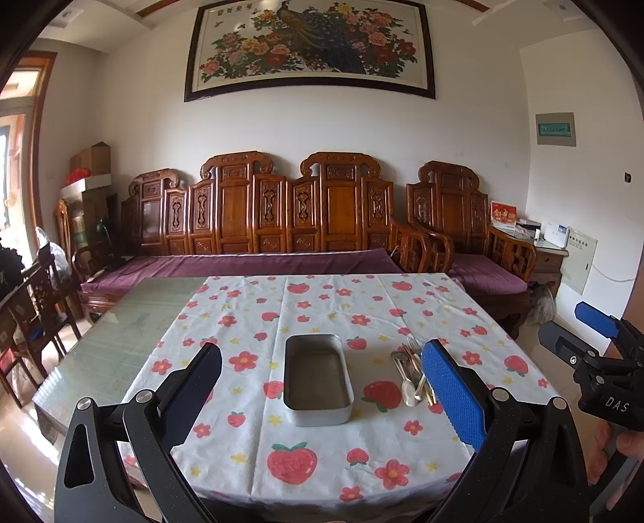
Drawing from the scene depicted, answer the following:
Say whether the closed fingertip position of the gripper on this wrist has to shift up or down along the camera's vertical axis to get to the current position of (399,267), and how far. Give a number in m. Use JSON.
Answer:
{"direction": "up", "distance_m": 0.072}

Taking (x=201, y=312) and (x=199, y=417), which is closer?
(x=199, y=417)

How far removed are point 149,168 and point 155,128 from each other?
33.3 cm

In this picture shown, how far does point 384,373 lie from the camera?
19.72 inches

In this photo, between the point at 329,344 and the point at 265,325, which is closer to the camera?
the point at 329,344

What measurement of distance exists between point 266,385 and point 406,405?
287mm

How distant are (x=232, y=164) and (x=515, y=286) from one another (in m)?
1.915

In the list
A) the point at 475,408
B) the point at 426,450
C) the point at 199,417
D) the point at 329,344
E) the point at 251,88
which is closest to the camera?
the point at 475,408

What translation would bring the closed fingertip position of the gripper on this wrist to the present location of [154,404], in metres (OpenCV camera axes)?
(-0.057, 0.010, -0.069)

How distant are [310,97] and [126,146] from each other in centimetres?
154.9

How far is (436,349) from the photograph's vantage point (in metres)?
0.099

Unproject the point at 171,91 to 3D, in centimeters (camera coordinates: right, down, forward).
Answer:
(-114.2, -138.9, 123.4)

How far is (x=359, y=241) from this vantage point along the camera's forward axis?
5.224ft

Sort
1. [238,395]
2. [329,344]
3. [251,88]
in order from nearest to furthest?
[238,395], [329,344], [251,88]

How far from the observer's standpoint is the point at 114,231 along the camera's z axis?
4.720 feet

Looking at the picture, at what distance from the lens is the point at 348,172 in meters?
1.512

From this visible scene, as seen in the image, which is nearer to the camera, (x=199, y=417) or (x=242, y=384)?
(x=199, y=417)

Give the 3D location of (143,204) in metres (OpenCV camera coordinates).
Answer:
(-1.381, -0.541, 1.502)

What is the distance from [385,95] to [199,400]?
186.1 centimetres

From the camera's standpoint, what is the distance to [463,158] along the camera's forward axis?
4.898 feet

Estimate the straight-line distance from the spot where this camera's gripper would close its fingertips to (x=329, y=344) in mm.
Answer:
447

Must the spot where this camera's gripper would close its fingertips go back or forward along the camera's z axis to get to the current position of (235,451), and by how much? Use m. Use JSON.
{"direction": "forward", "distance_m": 0.189}

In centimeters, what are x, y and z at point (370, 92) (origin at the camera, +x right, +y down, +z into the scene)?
(33.4, -123.9, 133.4)

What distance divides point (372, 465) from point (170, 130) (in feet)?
6.955

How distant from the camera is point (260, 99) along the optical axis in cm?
134.2

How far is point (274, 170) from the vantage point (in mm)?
1539

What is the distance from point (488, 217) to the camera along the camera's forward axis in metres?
1.565
